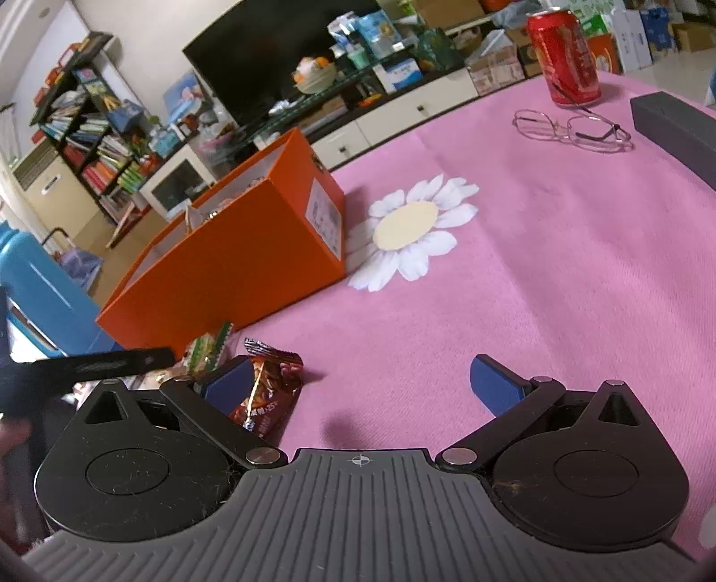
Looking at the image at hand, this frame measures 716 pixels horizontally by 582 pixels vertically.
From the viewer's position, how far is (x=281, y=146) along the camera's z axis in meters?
0.35

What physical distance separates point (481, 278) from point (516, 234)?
0.138 feet

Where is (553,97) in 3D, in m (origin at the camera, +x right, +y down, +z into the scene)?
(0.211, -0.210, 0.289)

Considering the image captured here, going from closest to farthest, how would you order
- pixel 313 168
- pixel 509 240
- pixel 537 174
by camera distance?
pixel 509 240 → pixel 537 174 → pixel 313 168

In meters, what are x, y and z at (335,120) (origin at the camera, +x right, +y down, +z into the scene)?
(-0.142, -0.761, 1.411)

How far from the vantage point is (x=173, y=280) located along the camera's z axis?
0.26 metres

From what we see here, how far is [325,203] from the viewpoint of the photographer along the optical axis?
0.991 ft

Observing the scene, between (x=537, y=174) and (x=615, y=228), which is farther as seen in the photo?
(x=537, y=174)

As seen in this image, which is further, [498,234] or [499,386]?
[498,234]

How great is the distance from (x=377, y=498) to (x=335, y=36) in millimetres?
1754

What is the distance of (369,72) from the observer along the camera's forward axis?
4.301ft

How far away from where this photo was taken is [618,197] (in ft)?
0.56

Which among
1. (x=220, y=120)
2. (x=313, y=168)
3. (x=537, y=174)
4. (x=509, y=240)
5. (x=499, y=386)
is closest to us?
(x=499, y=386)

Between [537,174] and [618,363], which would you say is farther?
[537,174]

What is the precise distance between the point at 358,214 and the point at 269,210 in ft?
0.42

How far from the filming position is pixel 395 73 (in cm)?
125.5

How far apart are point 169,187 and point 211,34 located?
36.31 inches

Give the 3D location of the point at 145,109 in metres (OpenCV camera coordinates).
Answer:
(-1.525, -1.209, 1.693)

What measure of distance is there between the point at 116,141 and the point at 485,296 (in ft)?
7.85

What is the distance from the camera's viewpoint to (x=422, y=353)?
0.18m

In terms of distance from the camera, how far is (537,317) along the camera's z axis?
15.4 centimetres

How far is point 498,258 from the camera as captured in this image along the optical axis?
0.20 meters

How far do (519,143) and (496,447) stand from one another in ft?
0.98
